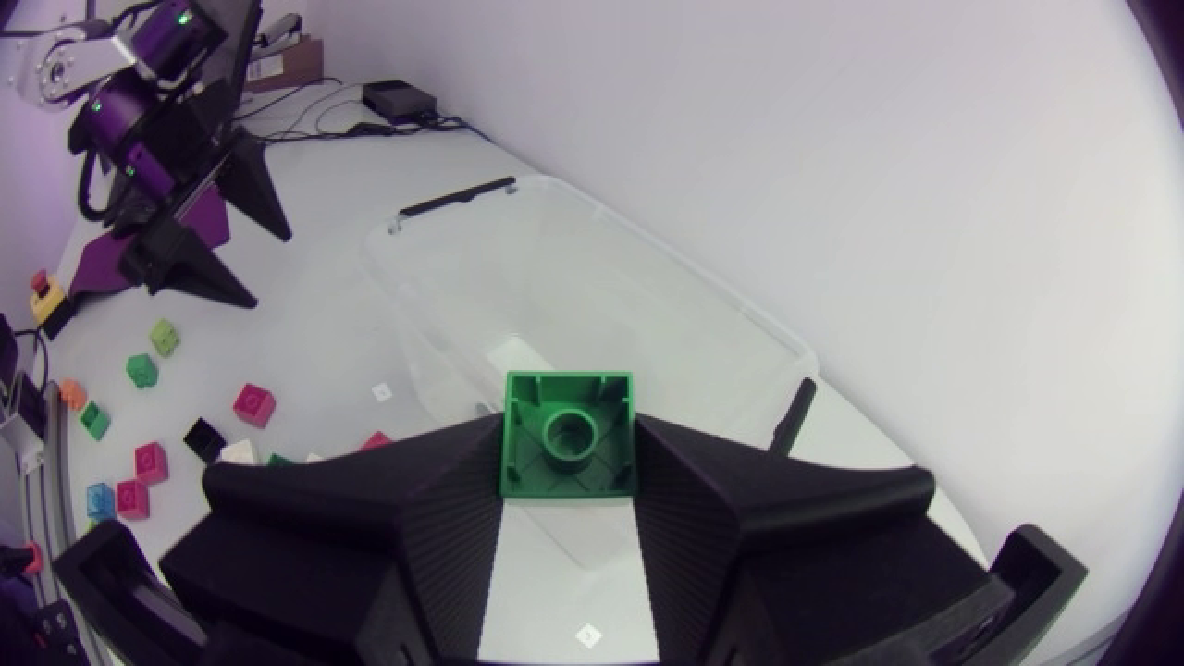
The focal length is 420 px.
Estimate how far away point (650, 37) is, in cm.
51.7
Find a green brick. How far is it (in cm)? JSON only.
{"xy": [568, 461], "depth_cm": 8.9}
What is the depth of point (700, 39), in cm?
46.9
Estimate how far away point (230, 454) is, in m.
0.252
